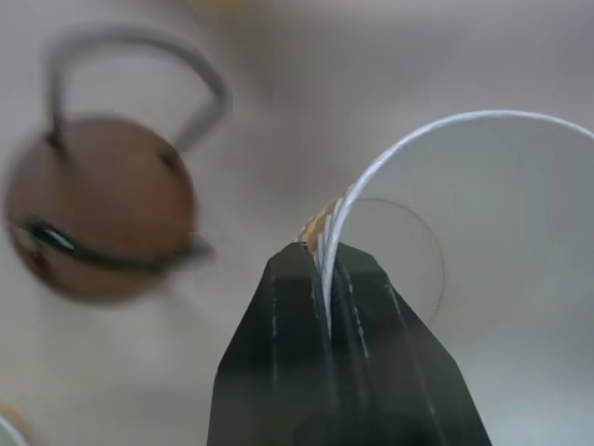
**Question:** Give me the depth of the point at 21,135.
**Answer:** 26.4 centimeters

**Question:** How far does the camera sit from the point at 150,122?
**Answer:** 29.5 centimeters

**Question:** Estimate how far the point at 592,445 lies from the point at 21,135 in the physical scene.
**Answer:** 28.4 centimeters

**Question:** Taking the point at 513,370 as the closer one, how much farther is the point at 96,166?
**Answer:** 15.3 centimeters

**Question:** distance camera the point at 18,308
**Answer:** 25.4 centimeters

